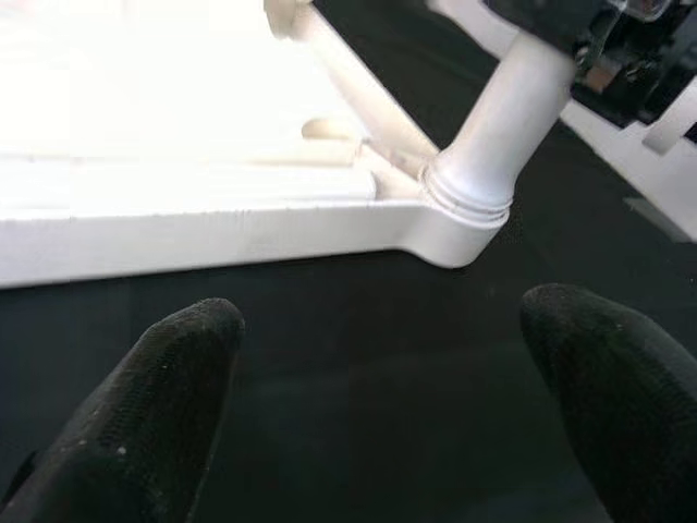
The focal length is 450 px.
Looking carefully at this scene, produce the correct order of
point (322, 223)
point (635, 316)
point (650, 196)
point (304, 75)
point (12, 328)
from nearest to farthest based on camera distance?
point (635, 316) → point (12, 328) → point (322, 223) → point (304, 75) → point (650, 196)

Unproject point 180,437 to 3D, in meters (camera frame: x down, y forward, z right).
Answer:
(0.027, 0.069, -0.027)

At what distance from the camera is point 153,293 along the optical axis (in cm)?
19.3

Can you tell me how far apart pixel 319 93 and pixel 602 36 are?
0.631 feet

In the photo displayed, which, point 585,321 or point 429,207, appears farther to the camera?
point 429,207

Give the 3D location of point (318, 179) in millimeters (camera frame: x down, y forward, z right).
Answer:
(-43, 230, -19)

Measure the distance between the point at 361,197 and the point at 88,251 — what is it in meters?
0.130

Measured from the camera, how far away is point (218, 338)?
86 mm

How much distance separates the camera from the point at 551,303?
91mm

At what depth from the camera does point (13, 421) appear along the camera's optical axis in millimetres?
141

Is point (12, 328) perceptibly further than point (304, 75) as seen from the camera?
No

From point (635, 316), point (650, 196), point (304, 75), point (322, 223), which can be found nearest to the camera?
point (635, 316)

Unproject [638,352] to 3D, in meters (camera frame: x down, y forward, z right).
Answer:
(0.014, 0.069, 0.044)

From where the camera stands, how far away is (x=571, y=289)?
0.306ft

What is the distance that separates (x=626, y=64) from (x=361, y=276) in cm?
15.4

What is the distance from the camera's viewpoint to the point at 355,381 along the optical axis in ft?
0.666

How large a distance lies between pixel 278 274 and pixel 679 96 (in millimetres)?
181

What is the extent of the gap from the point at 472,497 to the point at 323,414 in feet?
0.227

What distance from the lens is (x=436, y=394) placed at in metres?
0.213

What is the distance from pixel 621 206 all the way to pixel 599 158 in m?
0.094

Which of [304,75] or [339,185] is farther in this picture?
[304,75]

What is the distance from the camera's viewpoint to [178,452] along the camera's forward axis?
0.222ft

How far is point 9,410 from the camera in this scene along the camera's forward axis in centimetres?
14.3
